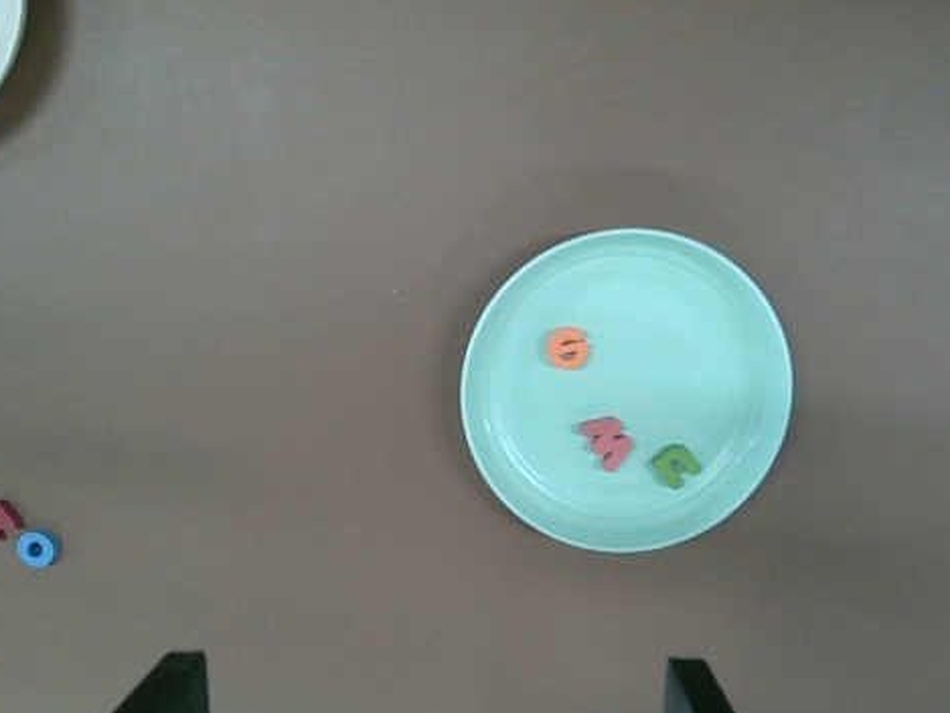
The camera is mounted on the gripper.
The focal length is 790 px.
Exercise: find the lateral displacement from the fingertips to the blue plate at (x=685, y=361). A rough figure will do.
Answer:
Right 0.13 m.
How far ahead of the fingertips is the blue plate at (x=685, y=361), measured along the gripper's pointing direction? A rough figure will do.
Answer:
Approximately 0.33 m.
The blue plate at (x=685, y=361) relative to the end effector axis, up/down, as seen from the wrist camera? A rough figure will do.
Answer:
Up 0.04 m.
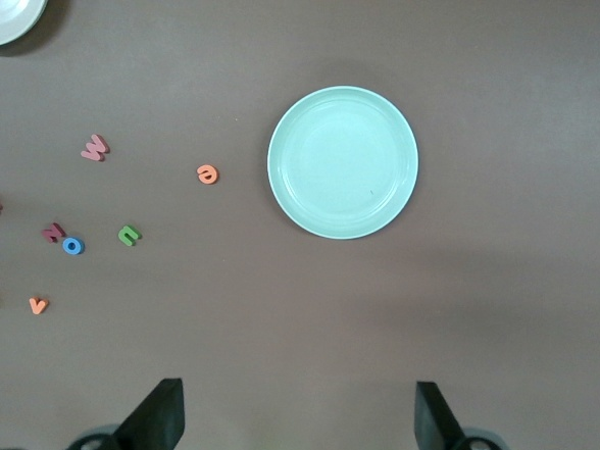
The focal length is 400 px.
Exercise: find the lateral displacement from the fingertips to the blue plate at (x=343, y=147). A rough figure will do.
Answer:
Right 0.03 m.
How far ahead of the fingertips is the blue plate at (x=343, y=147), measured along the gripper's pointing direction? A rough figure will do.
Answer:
Approximately 0.39 m.
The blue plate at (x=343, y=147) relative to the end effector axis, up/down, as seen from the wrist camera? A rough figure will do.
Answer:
Up 0.15 m.
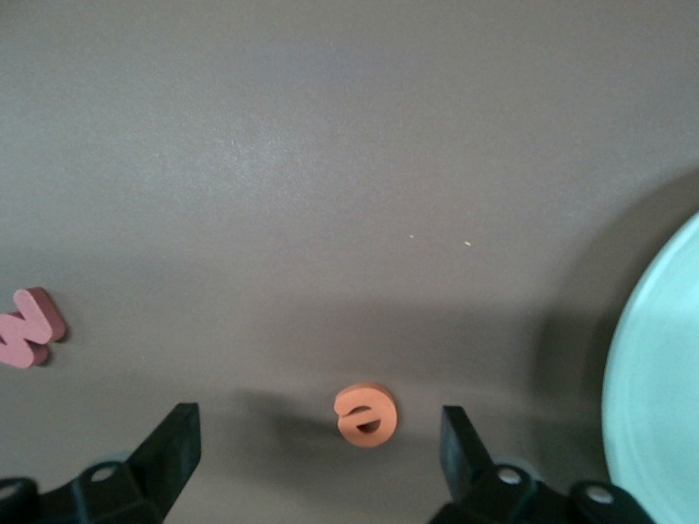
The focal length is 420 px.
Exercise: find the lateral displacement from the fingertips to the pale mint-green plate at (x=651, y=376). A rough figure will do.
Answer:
Right 0.13 m.
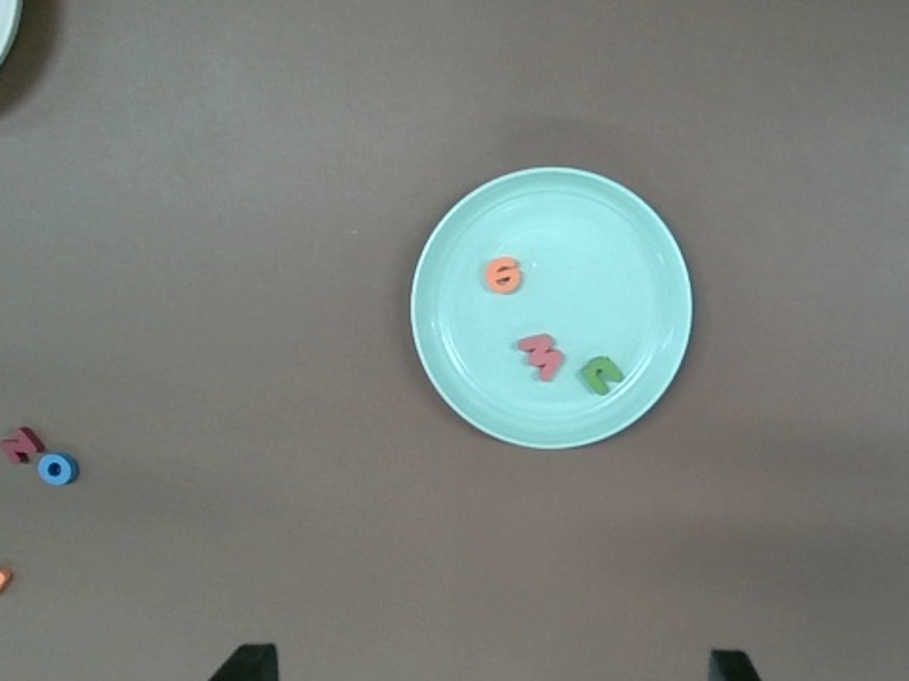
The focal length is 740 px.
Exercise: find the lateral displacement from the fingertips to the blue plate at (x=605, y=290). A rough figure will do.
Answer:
Right 0.06 m.
